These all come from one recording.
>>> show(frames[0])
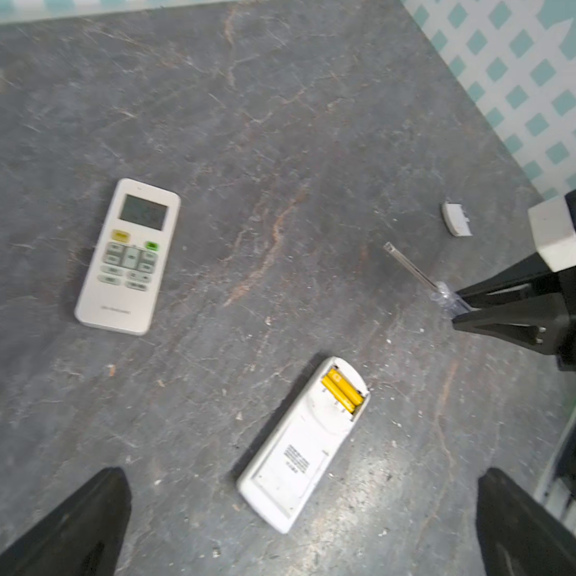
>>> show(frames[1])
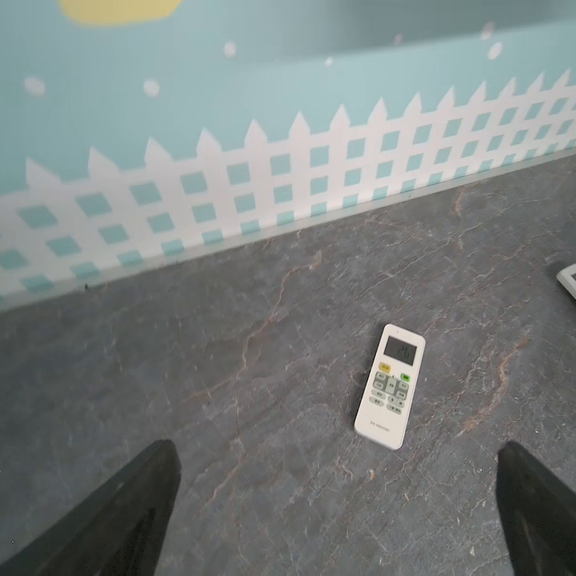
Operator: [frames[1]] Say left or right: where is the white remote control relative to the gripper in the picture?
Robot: right
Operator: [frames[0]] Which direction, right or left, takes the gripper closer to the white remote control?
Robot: left
